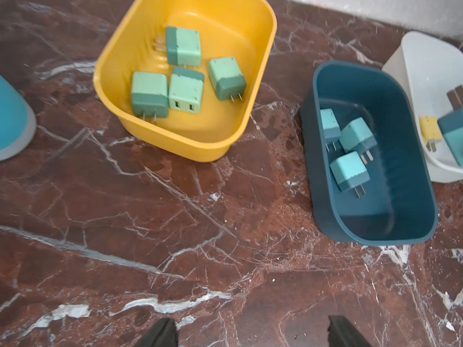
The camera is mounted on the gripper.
left/right distance from the fingertips to the yellow storage box at pixel (x=233, y=19)
(A) left by 2.7 cm (B) right by 2.7 cm
Answer: (A) left by 2.7 cm
How far are the tips of the gripper jaws from the teal plug at pixel (x=348, y=170)?
(A) 14.9 cm (B) 56.1 cm (C) 109.0 cm (D) 28.9 cm
Answer: (D) 28.9 cm
vertical offset of the yellow storage box at pixel (x=233, y=19) from the tool axis in the end effector's frame?
(A) down by 15.5 cm (B) up by 15.5 cm
Answer: (B) up by 15.5 cm
